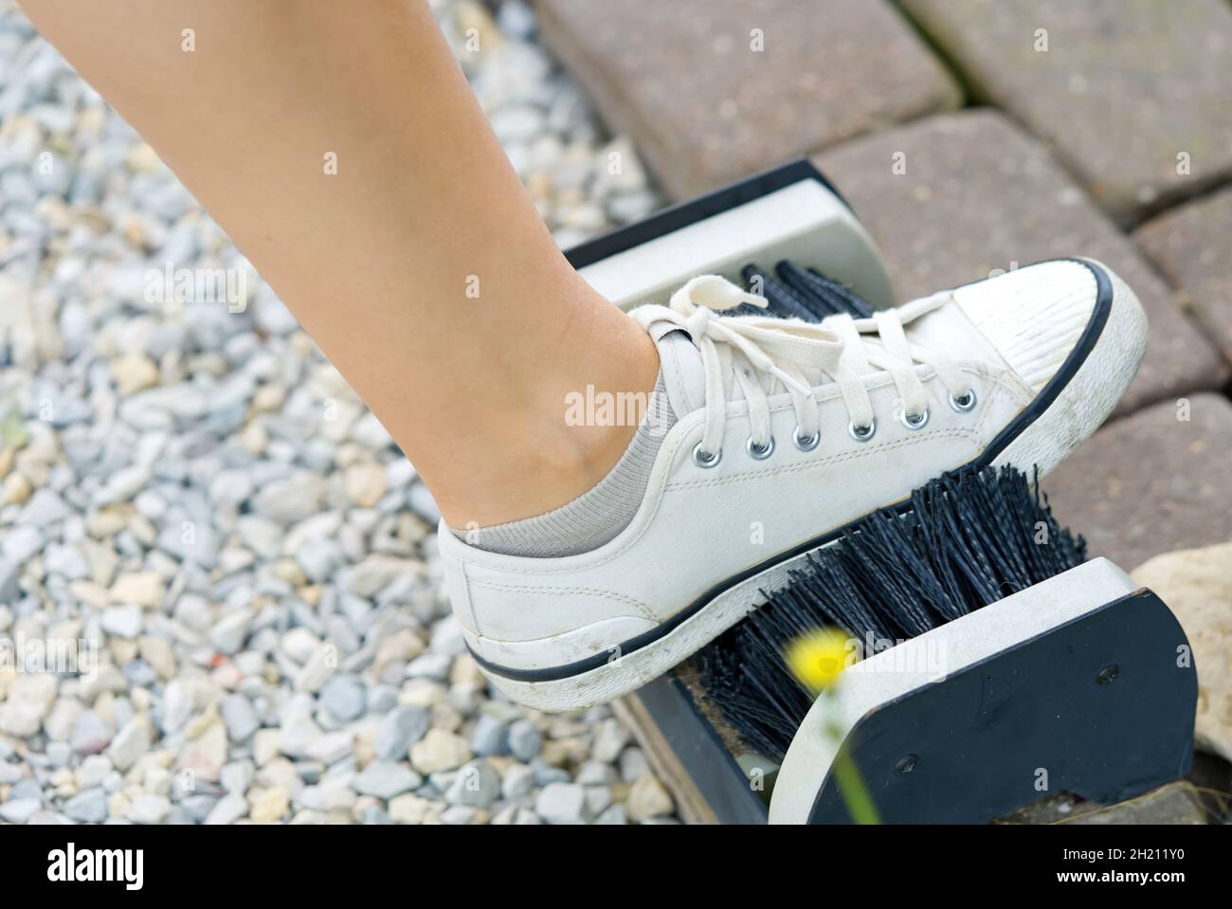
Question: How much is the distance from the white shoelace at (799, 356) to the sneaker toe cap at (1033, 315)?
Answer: approximately 8.8 centimeters

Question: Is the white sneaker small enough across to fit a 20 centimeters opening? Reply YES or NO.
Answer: YES

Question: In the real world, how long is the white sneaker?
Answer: approximately 25.1 centimeters

